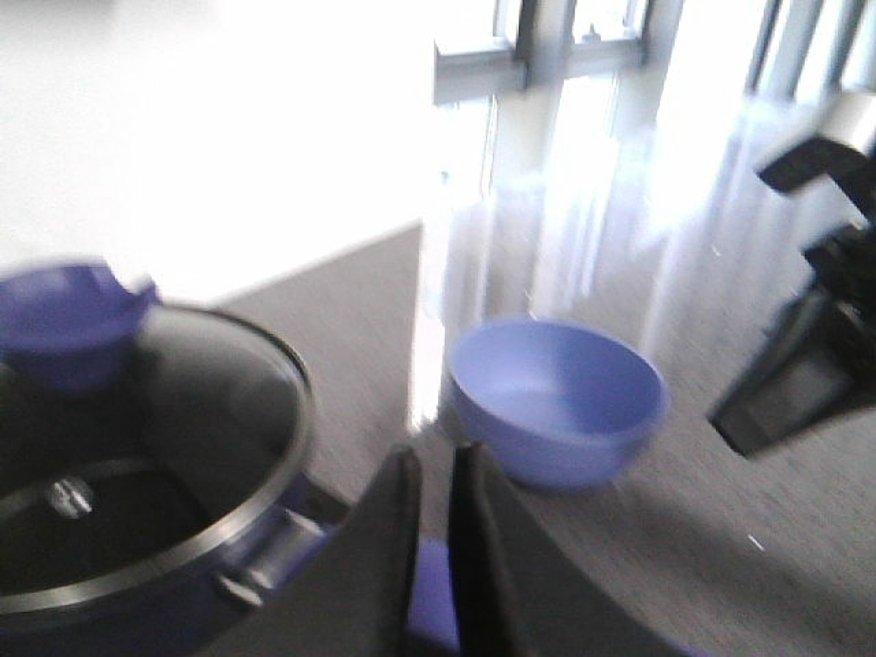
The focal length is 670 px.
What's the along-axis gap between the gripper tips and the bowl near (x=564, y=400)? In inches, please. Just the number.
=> 14.0
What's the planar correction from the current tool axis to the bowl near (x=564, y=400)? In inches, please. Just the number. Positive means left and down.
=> -4.0, 7.0
